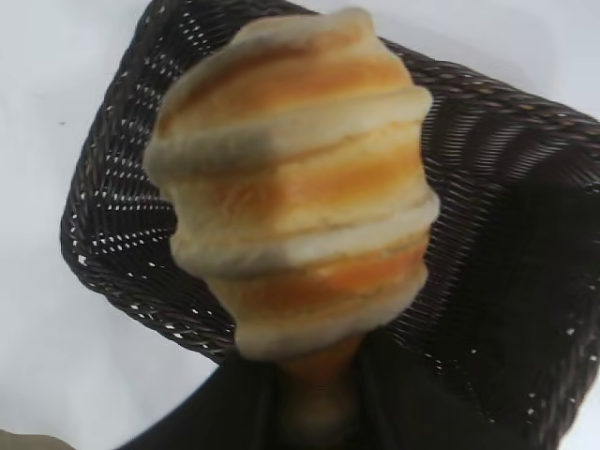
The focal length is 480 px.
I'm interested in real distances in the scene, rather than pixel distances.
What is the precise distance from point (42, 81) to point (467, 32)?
319 mm

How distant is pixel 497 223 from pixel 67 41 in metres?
0.34

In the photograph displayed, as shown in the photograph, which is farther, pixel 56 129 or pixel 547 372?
pixel 56 129

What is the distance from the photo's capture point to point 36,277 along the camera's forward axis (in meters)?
0.35

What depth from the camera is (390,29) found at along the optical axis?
36.2 centimetres

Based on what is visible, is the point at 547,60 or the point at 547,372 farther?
the point at 547,60

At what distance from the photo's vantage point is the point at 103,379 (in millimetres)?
338

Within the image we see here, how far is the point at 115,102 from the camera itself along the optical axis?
10.26 inches

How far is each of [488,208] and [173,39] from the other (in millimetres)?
226

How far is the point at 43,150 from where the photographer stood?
0.36 m

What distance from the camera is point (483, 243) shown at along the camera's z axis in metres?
0.33

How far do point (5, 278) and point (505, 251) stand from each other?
1.133 feet

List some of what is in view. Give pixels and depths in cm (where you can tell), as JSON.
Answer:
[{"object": "long bread", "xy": [295, 183]}, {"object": "basket", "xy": [497, 244], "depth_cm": 31.8}]

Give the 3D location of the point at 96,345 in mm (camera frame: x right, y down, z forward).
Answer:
(-145, 92, 340)

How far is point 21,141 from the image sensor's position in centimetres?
35.9

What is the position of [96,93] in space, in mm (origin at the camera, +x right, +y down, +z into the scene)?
(-155, -91, 363)

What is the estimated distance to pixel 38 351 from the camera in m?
0.34
